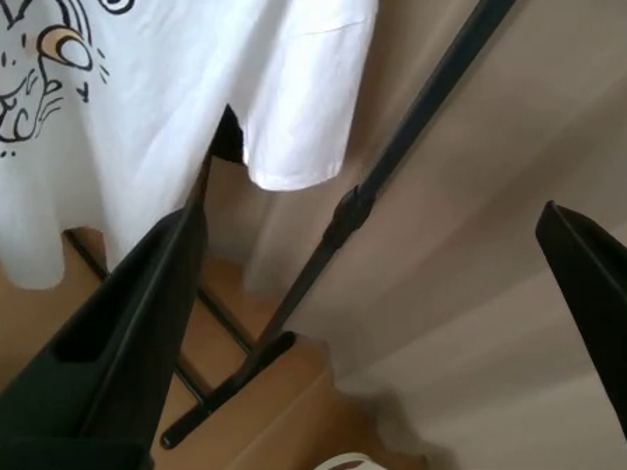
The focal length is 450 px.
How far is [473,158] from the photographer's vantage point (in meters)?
0.604

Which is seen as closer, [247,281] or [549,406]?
[549,406]

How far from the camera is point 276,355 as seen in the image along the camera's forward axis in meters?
1.207

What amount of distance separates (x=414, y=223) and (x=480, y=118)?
0.238 meters

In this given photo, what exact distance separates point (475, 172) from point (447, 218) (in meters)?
0.106

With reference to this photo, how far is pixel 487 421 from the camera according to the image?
0.908 meters

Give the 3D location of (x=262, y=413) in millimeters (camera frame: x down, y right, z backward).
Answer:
(443, -124, -1132)

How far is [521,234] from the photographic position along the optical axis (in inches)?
23.99

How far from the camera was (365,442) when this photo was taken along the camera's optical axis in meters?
1.214

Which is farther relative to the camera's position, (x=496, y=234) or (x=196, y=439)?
(x=196, y=439)

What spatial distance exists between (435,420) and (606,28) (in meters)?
0.876

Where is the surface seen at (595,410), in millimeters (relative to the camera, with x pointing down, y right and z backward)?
(288, 463, -711)

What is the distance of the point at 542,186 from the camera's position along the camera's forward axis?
1.816ft

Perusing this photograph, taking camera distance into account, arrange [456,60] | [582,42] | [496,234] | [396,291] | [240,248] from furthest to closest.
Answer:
[240,248], [396,291], [496,234], [582,42], [456,60]

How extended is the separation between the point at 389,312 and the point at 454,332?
6.20 inches

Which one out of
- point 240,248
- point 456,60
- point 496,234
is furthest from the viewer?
point 240,248

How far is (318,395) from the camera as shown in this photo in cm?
121.2

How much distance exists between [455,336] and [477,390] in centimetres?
14.8

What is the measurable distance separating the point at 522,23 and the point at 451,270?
1.346 ft

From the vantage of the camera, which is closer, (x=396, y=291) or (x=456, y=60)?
(x=456, y=60)

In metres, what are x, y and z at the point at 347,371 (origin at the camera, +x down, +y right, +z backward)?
(0.348, 0.090, -1.153)

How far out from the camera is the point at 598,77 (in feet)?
1.480

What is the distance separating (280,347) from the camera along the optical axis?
121.6 cm
